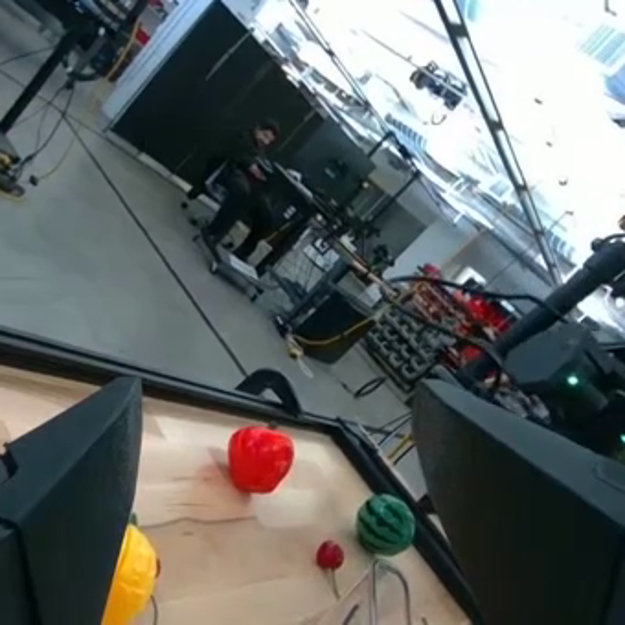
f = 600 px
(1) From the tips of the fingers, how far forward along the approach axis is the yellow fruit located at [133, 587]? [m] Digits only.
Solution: 0.121
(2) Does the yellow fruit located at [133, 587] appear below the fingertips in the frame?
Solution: yes
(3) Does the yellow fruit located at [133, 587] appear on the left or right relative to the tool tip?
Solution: left
